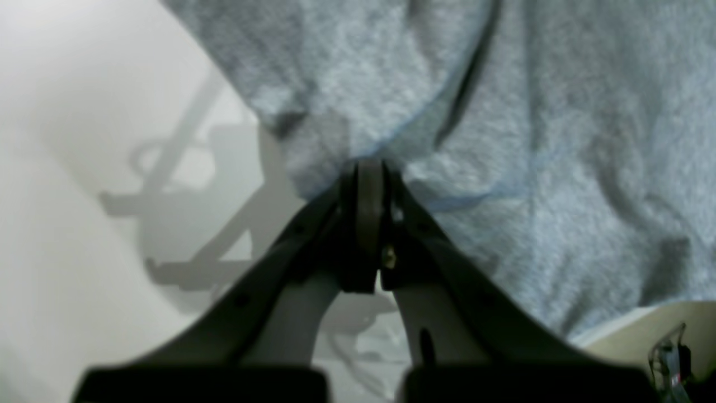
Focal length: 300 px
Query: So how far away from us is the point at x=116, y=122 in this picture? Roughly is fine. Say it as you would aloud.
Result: five inches
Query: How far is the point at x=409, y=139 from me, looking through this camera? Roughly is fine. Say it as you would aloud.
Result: six inches
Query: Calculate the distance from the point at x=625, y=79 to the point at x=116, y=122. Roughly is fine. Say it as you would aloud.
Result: nine inches
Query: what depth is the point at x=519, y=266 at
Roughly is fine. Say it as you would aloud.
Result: seven inches
